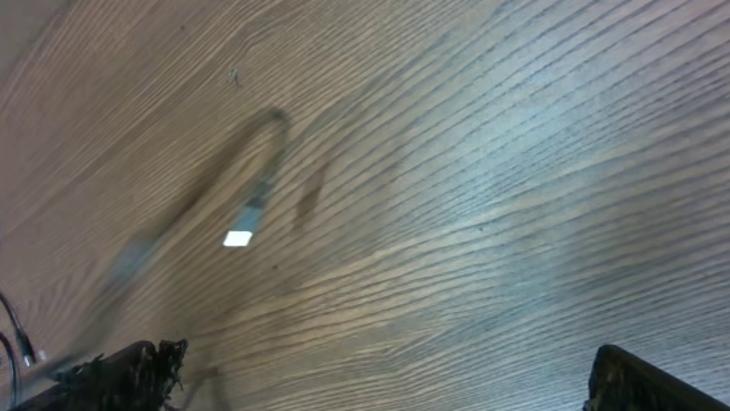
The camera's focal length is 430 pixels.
Depth ordering question: point (8, 62) in front of point (361, 49) relative to the camera?
Answer: No.
So how far away from us is point (124, 319) in this picture (centimetres)?
Answer: 47.6 cm.
which of point (562, 235) and point (7, 229) does the camera see from farther away
Answer: Point (7, 229).
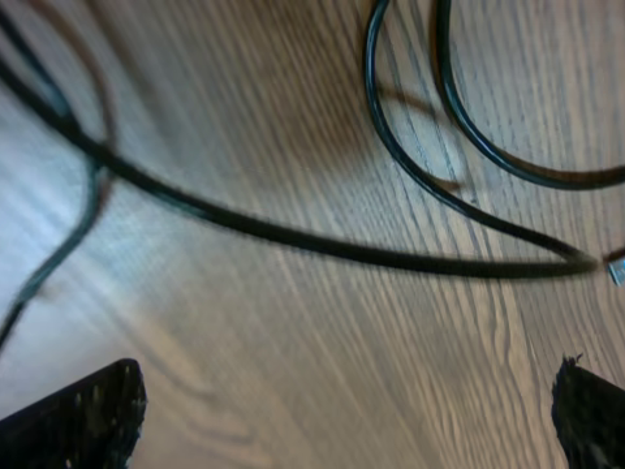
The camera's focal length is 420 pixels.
So how far away from us is point (123, 41) in this picture (centimetres)?
Answer: 15.4 cm.
which of point (319, 52) and point (201, 447) does the camera see from farther away
Answer: Point (201, 447).
